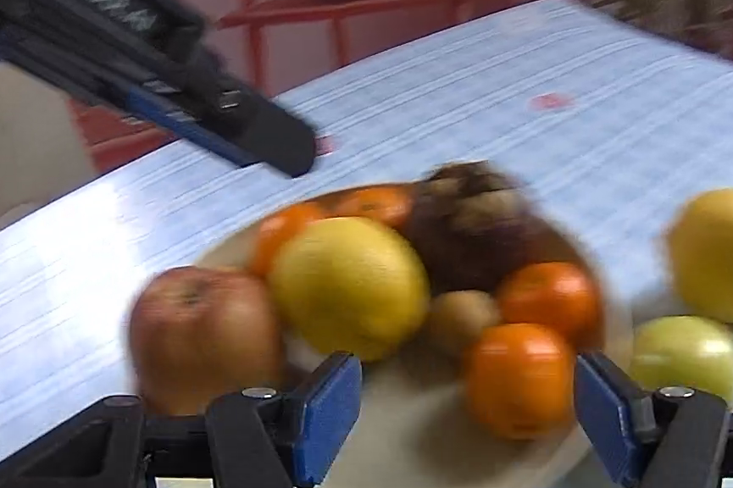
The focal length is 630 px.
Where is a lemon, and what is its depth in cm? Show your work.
Location: (347, 285)
Edge pixels: (299, 233), (402, 341)
Size in the image = sqrt((402 - 299)**2 + (341 - 233)**2) = 149 px
Actual size ~ 5.7 cm
Depth = focal length * actual size / size in the image = 630 * 5.7 / 149 = 24.1 cm
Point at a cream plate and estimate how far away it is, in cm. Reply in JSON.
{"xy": [418, 464], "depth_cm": 21.0}
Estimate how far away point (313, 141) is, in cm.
18.0
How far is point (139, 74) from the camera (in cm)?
12.7
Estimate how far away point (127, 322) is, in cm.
20.4
